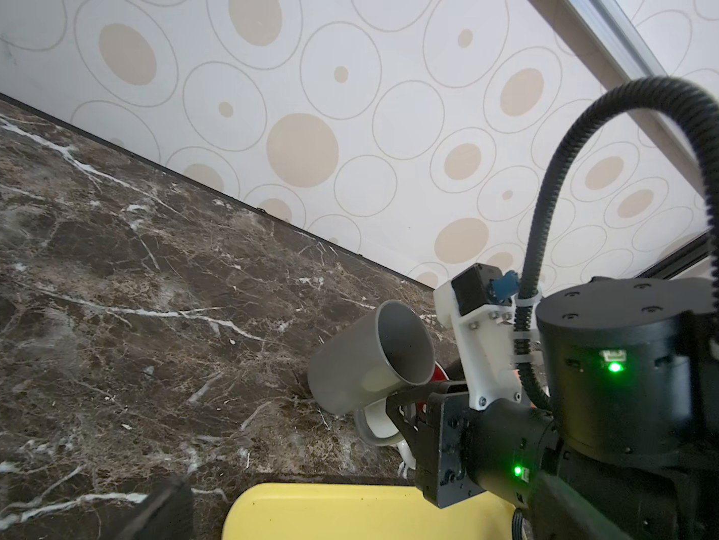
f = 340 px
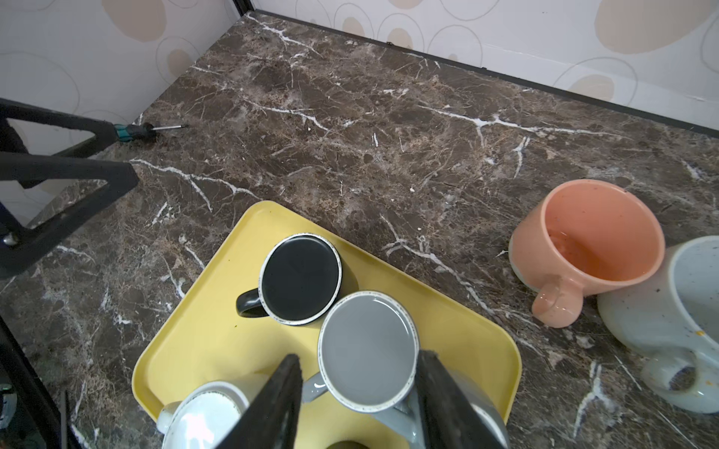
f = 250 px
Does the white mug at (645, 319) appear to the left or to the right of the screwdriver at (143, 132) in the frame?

right

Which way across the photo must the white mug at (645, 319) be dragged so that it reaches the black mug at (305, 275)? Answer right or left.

left

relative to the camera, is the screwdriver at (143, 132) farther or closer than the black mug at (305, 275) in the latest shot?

farther

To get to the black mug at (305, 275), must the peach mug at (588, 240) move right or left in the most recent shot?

left

